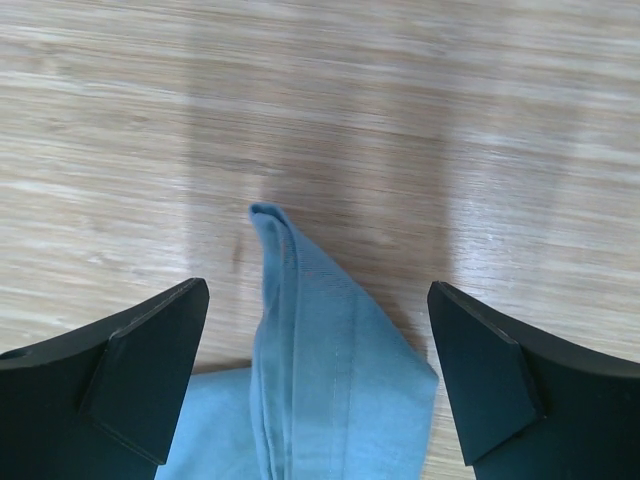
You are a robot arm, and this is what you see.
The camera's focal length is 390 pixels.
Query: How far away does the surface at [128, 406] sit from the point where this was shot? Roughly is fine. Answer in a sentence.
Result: The surface at [128, 406] sits about 0.09 m away.
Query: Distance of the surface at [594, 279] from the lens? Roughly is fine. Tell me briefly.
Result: 0.15 m from the camera.
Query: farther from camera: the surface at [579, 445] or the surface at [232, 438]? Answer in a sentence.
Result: The surface at [232, 438] is deeper.
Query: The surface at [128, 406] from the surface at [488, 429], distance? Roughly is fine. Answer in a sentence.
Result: The distance is about 0.09 m.
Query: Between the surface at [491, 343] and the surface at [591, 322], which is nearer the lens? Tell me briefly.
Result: The surface at [491, 343].
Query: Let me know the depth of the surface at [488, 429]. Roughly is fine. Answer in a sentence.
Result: The surface at [488, 429] sits about 0.09 m away.
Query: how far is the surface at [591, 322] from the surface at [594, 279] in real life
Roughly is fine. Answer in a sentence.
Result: I'd say 0.02 m.
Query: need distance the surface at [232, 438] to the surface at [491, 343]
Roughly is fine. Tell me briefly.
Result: Straight line: 0.14 m.
